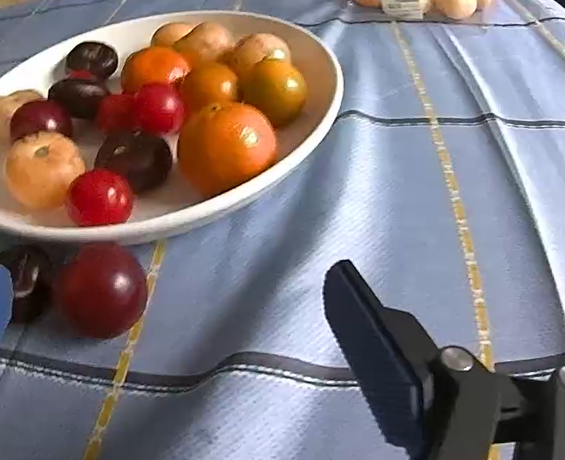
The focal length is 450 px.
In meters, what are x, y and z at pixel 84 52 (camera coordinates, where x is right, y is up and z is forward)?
(-0.157, 0.141, 0.316)

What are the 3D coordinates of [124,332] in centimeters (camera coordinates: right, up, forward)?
(-6.3, -4.4, 17.5)

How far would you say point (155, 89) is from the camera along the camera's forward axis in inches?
9.48

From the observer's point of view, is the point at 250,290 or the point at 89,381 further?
the point at 250,290

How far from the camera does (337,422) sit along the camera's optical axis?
0.520 ft

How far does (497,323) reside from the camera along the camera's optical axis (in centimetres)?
18.0

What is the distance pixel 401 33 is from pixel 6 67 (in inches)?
16.12

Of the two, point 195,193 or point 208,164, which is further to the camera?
point 195,193

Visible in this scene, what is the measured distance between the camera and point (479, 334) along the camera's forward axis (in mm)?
178

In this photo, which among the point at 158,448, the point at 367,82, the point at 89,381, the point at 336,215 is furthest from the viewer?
the point at 367,82

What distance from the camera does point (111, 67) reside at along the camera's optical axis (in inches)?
12.74

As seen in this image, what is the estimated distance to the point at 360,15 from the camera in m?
0.402

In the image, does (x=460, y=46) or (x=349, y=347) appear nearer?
(x=349, y=347)

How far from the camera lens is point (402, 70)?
1.072ft

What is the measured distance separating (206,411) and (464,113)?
24.2 centimetres

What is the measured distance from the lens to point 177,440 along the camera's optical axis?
14.5cm

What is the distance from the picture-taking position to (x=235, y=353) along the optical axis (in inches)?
6.59

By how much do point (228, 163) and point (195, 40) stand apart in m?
0.135

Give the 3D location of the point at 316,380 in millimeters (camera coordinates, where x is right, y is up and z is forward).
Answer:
(15, -58, 168)

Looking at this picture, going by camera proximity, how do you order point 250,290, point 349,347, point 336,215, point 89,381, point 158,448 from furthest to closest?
point 336,215 > point 250,290 > point 89,381 > point 158,448 > point 349,347

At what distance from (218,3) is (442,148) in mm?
335

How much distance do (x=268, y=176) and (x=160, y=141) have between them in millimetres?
73

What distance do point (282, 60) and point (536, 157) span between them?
0.171 meters
